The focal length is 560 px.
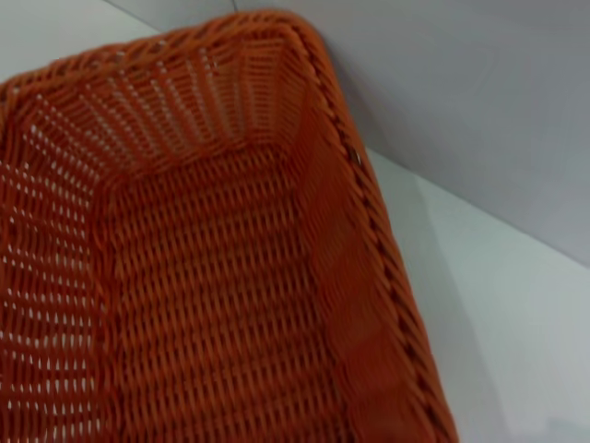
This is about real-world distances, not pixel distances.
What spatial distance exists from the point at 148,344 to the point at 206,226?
88 millimetres

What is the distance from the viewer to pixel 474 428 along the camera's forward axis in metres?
0.33

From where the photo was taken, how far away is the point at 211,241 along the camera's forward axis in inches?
15.31

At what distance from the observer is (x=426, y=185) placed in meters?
0.39

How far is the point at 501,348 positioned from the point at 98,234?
0.28 m

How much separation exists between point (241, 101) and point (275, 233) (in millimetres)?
92

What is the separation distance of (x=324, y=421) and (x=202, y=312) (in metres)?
0.10

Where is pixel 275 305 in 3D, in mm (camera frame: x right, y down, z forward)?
(-17, 54, 364)

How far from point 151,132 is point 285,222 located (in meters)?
0.11

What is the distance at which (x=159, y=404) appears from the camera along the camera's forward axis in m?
0.35

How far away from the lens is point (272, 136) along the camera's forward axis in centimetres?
39.9

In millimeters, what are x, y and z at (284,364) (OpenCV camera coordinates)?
(-11, 88, 350)

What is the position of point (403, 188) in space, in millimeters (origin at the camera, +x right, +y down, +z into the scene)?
(72, -24, 391)

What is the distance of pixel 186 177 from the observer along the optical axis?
41.0 centimetres

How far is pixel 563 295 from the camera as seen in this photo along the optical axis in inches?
13.76

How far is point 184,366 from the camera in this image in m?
0.35

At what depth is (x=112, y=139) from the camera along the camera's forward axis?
381 millimetres

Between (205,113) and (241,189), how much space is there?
5.9 cm
